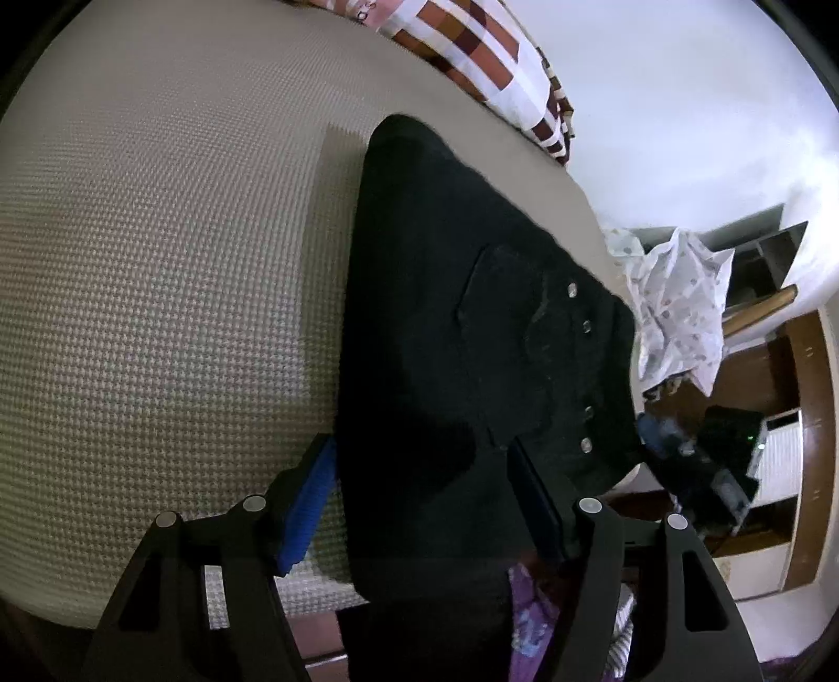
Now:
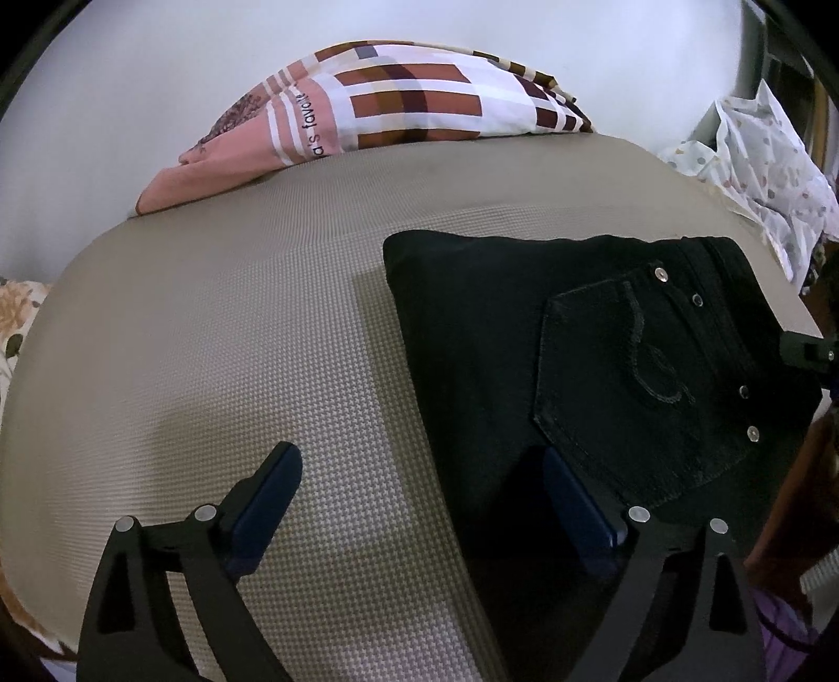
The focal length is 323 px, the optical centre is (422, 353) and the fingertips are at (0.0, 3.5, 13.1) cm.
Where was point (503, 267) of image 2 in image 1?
[475, 198]
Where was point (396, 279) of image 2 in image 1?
[384, 151]
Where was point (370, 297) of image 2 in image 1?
[336, 152]
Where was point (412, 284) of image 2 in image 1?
[400, 164]
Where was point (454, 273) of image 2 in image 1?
[440, 177]
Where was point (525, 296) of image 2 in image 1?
[477, 233]
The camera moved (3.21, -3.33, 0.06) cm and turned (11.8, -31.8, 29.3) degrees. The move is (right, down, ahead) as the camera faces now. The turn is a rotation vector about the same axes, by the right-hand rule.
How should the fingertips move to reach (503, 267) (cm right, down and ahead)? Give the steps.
Match in image 1: (475, 198)
Lens distortion: too large to triangulate
Estimated depth ≈ 16.0 cm
Right of the camera ≈ 4.2 cm
Down from the camera ≈ -4.5 cm
From the fingertips = (right, down, depth) - fingertips = (4.2, -4.5, 16.0) - (0.0, 3.5, 13.1) = (4.2, -8.0, 2.9) cm
Would the fingertips close on that exact spot? no
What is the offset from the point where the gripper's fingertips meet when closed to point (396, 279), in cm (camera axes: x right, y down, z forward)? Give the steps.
Match in image 1: (384, 151)
Lens distortion: too large to triangulate
Estimated depth ≈ 16.8 cm
Right of the camera = (x - centre x) · depth / focal length = (396 - 422) · 16.8 / 323 = -1.4 cm
Down from the camera = (y - centre y) · depth / focal length = (279 - 353) · 16.8 / 323 = -3.8 cm
From the fingertips = (right, down, depth) - fingertips = (-1.4, -3.8, 16.8) - (0.0, 3.5, 13.1) = (-1.4, -7.3, 3.7) cm
Would the fingertips close on that exact spot? no
